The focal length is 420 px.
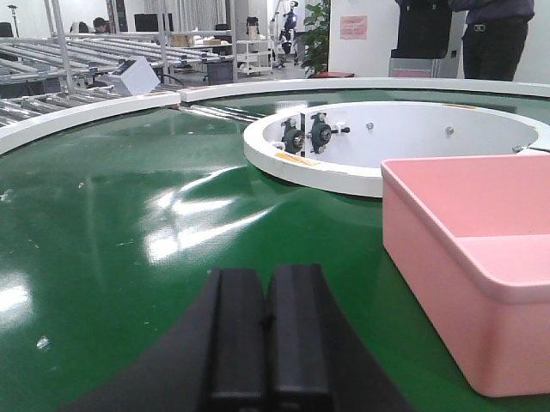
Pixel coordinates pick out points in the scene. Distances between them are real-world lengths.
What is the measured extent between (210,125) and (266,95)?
0.478 m

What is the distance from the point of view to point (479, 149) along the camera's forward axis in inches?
39.07

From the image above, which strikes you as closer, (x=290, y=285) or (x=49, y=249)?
(x=290, y=285)

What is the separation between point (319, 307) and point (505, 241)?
0.464m

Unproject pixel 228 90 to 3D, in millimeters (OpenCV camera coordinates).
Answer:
(-131, -341, 1495)

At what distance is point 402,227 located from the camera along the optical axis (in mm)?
415

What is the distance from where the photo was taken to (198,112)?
1.241m

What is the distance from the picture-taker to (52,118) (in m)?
1.036

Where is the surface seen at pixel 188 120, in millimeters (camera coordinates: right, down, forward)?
(-207, -180, 1144)

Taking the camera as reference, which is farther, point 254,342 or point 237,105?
point 237,105

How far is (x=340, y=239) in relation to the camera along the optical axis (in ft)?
1.681

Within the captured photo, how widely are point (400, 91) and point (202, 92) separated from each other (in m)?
0.703

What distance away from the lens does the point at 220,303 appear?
0.104m

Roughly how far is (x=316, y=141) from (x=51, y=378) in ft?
2.784

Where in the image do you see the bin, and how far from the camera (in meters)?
[468, 257], 0.286 meters

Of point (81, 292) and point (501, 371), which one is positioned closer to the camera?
point (501, 371)

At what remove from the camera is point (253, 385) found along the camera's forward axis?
80 millimetres

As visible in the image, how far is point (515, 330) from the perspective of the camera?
0.267 meters
